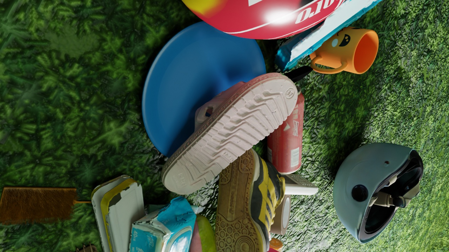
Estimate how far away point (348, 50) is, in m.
0.556
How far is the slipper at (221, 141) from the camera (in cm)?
47.8
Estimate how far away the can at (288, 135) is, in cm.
60.7
